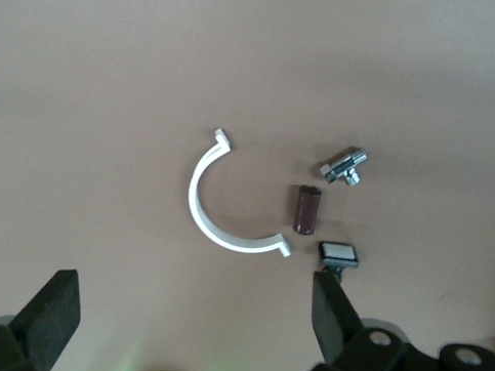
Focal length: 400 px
With 90 cm more along my pointing direction, would I still be short of the white curved bracket? -> no
Need to know: does aligning with the white curved bracket require a leftward move of the jaws? -> no
